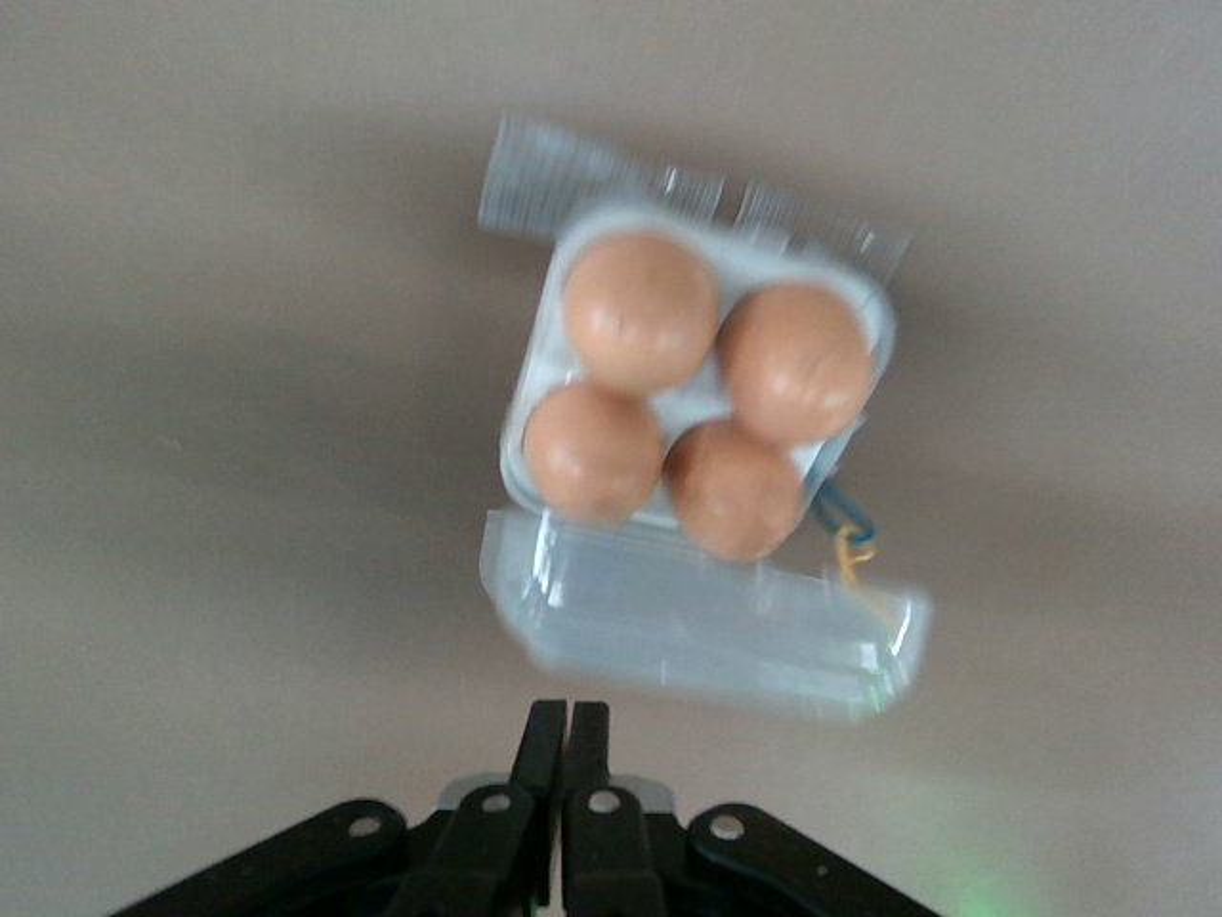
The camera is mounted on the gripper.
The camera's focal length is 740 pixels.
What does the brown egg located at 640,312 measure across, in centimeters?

~4.2 cm.

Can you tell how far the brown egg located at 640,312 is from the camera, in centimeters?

~19.0 cm.

